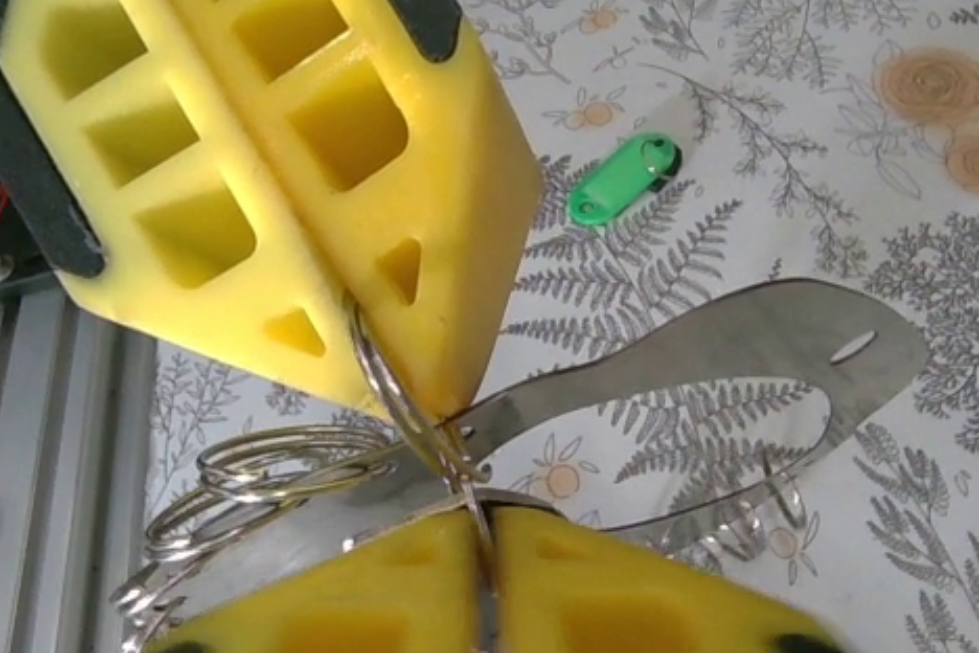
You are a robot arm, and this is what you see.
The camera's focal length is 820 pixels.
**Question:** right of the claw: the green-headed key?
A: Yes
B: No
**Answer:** A

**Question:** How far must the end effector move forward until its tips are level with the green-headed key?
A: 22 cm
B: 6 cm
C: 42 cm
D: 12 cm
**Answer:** A

